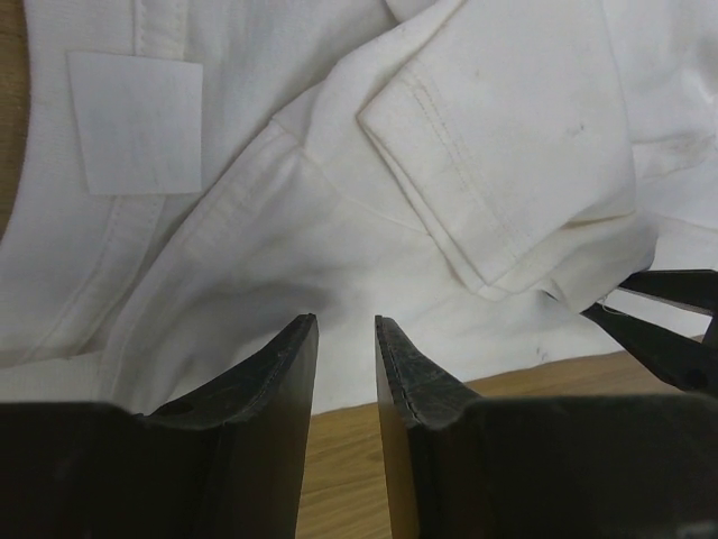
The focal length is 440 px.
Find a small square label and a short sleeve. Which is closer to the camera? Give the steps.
Small square label: pixel (136, 124), depth ~ 10.1 cm
Short sleeve: pixel (505, 146), depth ~ 14.8 cm
Comparison: 10.1 < 14.8
Closer: small square label
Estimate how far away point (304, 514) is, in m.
0.229
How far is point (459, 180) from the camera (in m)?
0.150
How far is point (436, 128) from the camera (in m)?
0.134
